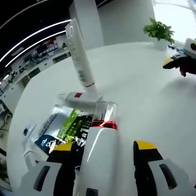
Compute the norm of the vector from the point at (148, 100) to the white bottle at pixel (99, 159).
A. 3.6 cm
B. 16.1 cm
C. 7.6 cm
B
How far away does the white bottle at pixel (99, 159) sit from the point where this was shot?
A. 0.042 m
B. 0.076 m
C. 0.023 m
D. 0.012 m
B
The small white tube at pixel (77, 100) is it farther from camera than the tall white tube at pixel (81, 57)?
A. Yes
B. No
A
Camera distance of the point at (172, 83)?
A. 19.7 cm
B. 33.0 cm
A
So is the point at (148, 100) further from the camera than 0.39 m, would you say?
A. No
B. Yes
A
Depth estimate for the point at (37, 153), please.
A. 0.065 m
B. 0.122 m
B
